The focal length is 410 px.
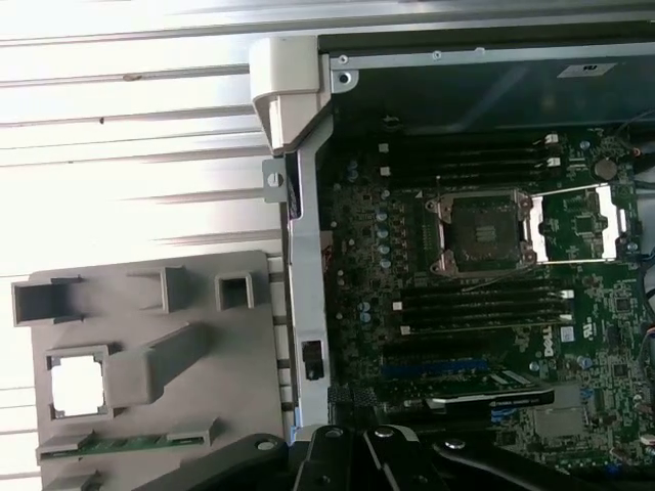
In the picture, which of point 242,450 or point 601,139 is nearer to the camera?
point 242,450

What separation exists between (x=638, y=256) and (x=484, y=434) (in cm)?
21.3

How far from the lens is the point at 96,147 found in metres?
0.374

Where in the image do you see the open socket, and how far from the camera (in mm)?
(482,229), 361 mm

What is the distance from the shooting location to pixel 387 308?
14.04 inches

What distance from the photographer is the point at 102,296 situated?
1.189ft

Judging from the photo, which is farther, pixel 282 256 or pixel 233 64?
pixel 233 64

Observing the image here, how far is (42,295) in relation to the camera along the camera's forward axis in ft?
1.134

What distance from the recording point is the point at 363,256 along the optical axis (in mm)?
360

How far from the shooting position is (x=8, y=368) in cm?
36.4

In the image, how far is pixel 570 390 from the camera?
354 mm

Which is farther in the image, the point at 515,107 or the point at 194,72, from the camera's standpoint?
the point at 194,72

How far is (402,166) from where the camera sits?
1.187 feet

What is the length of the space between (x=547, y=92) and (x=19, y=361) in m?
0.494

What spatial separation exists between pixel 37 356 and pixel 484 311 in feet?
1.318

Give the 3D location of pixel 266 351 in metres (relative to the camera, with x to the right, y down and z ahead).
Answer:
(-0.055, 0.091, 0.365)

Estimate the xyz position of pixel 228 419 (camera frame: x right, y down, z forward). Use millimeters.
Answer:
(-88, 152, 361)

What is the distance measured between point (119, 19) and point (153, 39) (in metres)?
0.037
